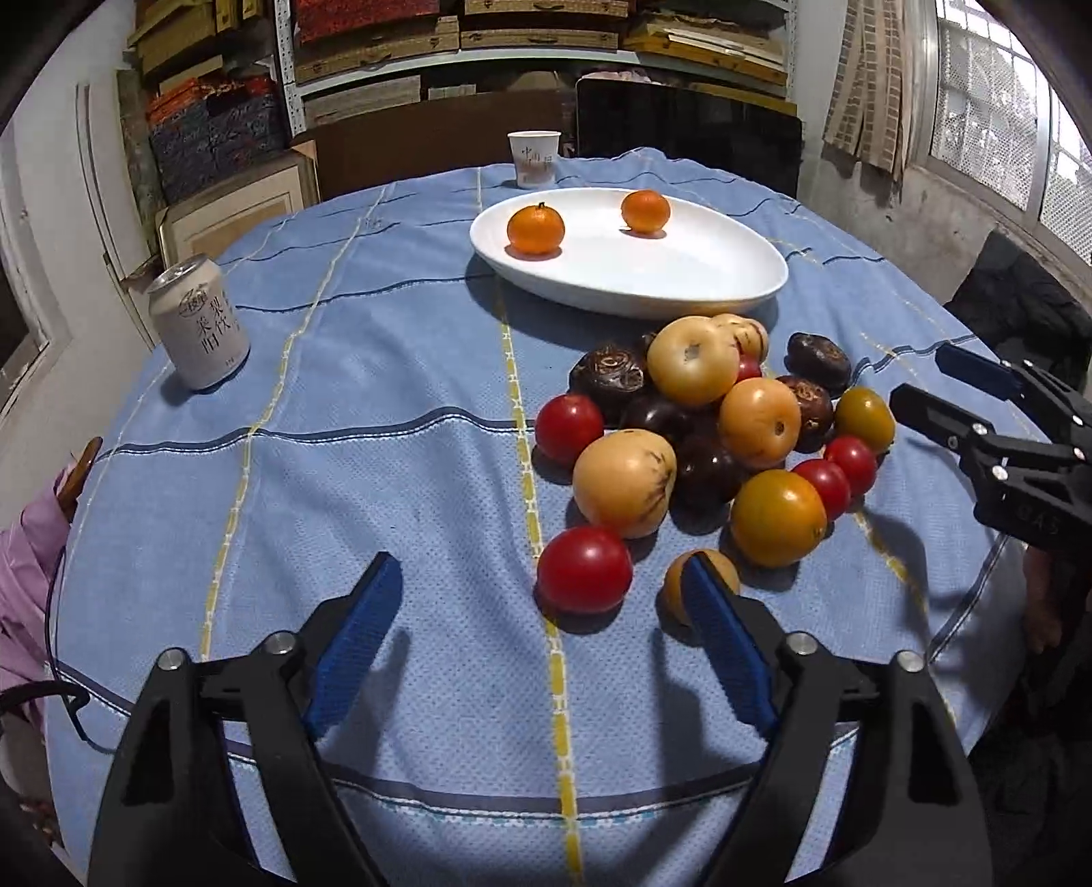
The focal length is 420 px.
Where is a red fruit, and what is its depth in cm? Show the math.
Pixel: (582, 570)
Edge pixels: (536, 570), (633, 570)
Size in the image = 633 − 536 = 97 px
True size ≈ 3.1 cm
Depth = focal length × true size ÷ size in the image = 420 × 3.1 ÷ 97 = 13.4 cm
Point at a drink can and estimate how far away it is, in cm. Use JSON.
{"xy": [198, 322], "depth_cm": 20.4}
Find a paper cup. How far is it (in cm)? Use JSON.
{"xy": [535, 159], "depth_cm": 46.8}
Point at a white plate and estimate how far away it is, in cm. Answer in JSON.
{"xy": [682, 272], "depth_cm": 30.4}
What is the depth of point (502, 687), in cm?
12.2
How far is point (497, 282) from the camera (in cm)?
30.3
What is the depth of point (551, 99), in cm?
103.4
